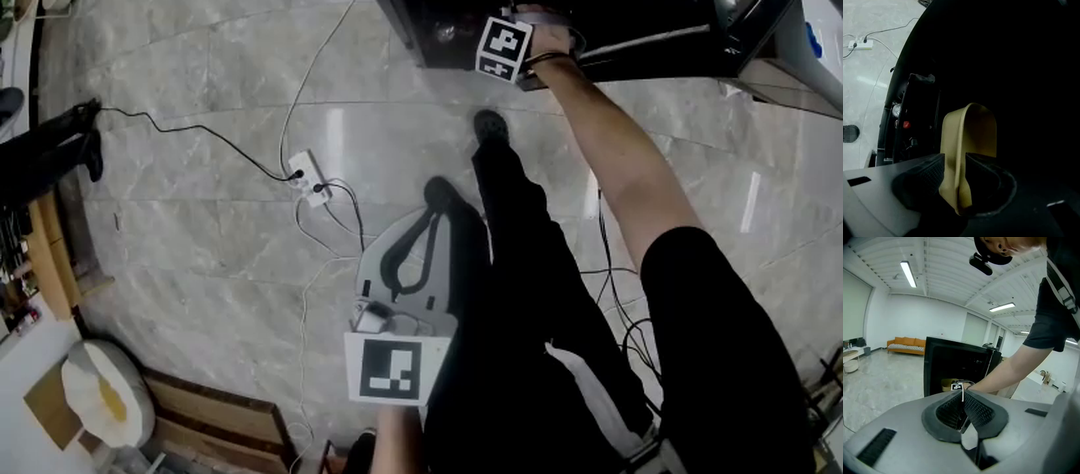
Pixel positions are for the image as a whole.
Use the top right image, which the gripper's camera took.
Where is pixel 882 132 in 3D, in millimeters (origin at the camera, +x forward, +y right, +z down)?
(481, -562, 111)

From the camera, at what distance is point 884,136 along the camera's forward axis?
18.70 inches

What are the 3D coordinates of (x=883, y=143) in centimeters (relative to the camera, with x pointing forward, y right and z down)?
(46.4, -53.0, 18.3)

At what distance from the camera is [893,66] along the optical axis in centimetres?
56.8

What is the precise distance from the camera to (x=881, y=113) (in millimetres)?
517

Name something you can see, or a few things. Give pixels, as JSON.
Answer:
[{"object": "tan container", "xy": [974, 131]}]

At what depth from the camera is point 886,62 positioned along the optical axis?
516 millimetres

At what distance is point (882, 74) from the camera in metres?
0.506

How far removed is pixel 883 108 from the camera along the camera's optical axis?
53.0cm

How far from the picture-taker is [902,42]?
59.8 cm

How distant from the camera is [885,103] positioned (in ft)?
1.474
